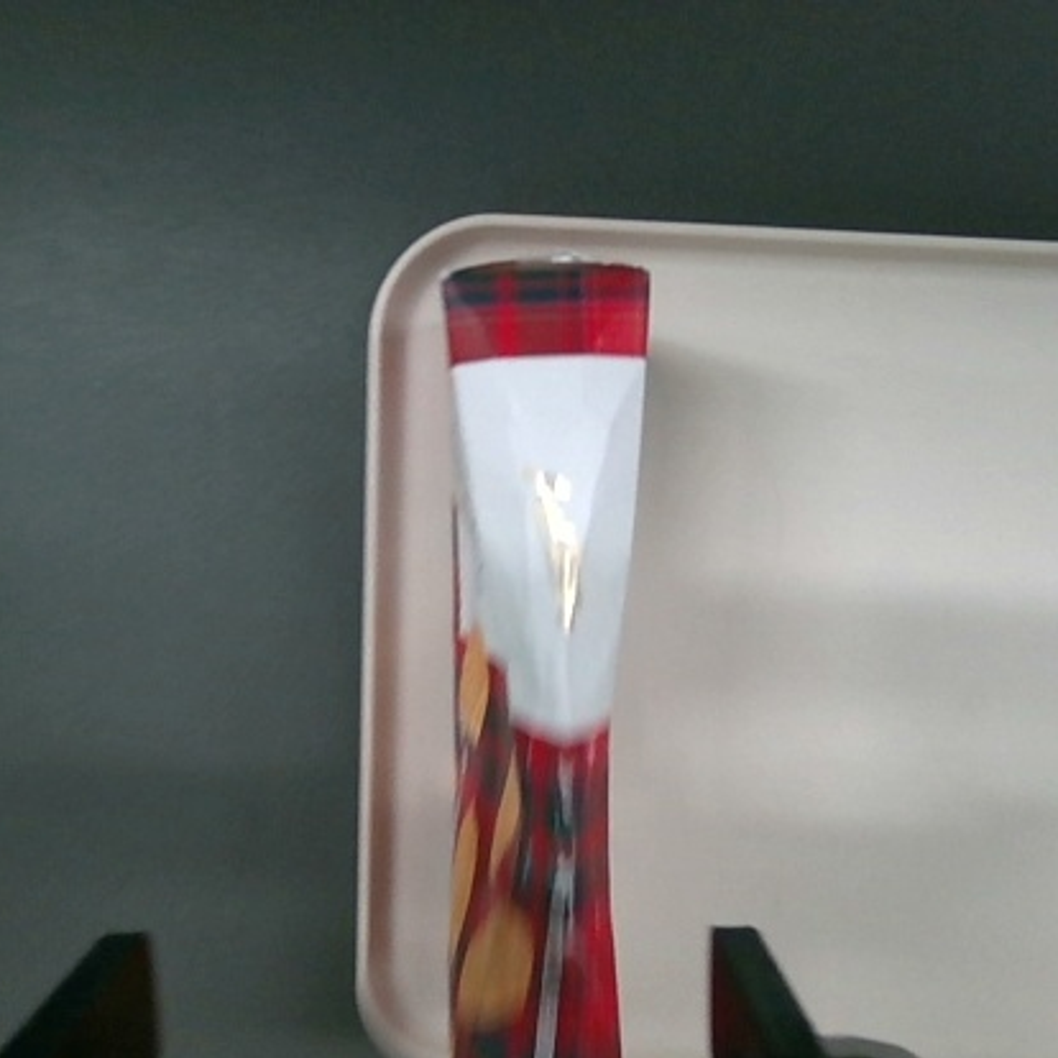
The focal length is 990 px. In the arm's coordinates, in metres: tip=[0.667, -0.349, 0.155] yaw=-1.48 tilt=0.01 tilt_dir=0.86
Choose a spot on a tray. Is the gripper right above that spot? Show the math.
Tray: at (951, 640)
Where the gripper would land: (444, 820)
Offset right in the picture ≈ 0.149 m
Offset up in the picture ≈ 0.025 m
Picture right, in the arm's axes = (cos(yaw), sin(yaw)) = (cos(-1.48), sin(-1.48)) = (0.091, -0.996)
Picture up, in the arm's axes = (-sin(yaw), cos(yaw)) = (0.996, 0.091)
Move = offset right × picture right + offset up × picture up = 0.149 × (0.091, -0.996) + 0.025 × (0.996, 0.091) = (0.038, -0.146) m
Target = tip + move = (0.667, -0.349) + (0.038, -0.146) = (0.705, -0.495) m
Distance to move = √(0.038² + (-0.146)²) = 0.151 m
Lined up (within 0.02 m)? 0.151 ≥ 0.02, so no
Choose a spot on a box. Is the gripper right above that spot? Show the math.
Box: at (543, 767)
Where the gripper would land: (444, 820)
Offset right in the picture ≈ 0.021 m
Offset up in the picture ≈ 0.018 m
Picture right, in the arm's axes = (cos(yaw), sin(yaw)) = (cos(-1.48), sin(-1.48)) = (0.091, -0.996)
Picture up, in the arm's axes = (-sin(yaw), cos(yaw)) = (0.996, 0.091)
Move = offset right × picture right + offset up × picture up = 0.021 × (0.091, -0.996) + 0.018 × (0.996, 0.091) = (0.020, -0.019) m
Target = tip + move = (0.667, -0.349) + (0.020, -0.019) = (0.687, -0.368) m
Distance to move = √(0.020² + (-0.019)²) = 0.028 m
Lined up (within 0.02 m)? 0.028 ≥ 0.02, so no
